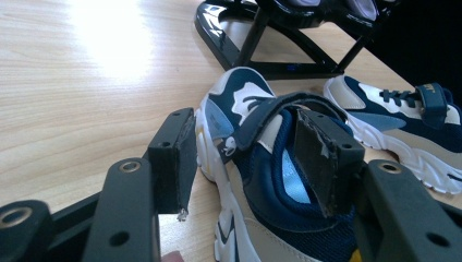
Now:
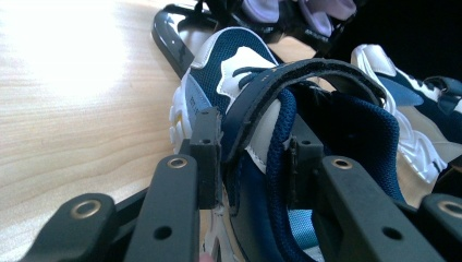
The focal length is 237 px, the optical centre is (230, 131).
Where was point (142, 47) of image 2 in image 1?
[186, 36]
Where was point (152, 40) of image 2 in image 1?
[194, 30]
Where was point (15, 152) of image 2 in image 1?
[88, 120]
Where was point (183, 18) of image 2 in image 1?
[223, 9]
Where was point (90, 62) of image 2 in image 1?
[143, 49]
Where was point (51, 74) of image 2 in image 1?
[112, 59]
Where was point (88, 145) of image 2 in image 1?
[143, 118]
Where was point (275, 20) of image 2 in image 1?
[316, 4]
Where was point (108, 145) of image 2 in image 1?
[160, 119]
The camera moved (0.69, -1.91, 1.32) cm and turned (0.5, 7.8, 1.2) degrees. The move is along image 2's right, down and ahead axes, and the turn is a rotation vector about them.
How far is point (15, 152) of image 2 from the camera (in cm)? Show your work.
Match in image 1: (88, 120)
Lens distortion: small
Corrected for the turn = (88, 120) rotated by (-0.5, -7.8, -1.2) degrees = (40, 125)
Disparity in y = 125 - 152 = -27 px
Pixels from centre = 125 - 131 = -6 px
Depth = (focal length * move down - pixels from centre * move ahead) / disparity = (237 * (-1.91) - (-6) * 1.32) / (-27) = (-452.67 - (-7.92)) / (-27) = -444.75 / (-27) = 16.5 cm
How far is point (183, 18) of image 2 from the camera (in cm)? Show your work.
Match in image 1: (223, 9)
Lens distortion: small
Corrected for the turn = (223, 9) rotated by (-0.5, -7.8, -1.2) degrees = (188, 10)
Disparity in y = 10 - 18 = -8 px, too small to triangulate
Depth by eye ≈ 41.7 cm
